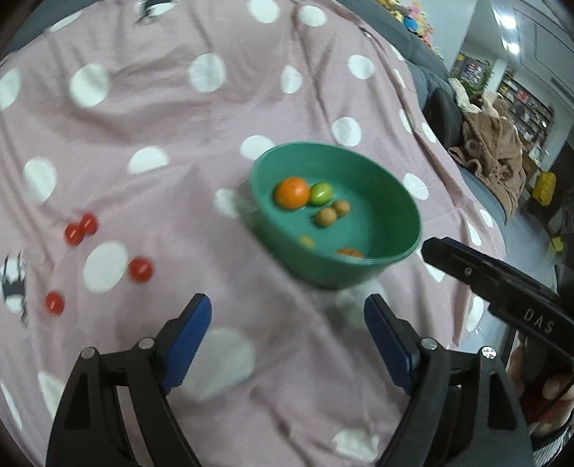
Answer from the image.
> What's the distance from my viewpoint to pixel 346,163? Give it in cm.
32.1 centimeters
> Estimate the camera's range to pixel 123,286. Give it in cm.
19.9 centimeters
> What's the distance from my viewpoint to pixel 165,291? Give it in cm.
20.6 centimeters
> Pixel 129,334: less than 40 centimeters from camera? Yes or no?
Yes
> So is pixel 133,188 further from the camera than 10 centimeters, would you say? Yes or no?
Yes
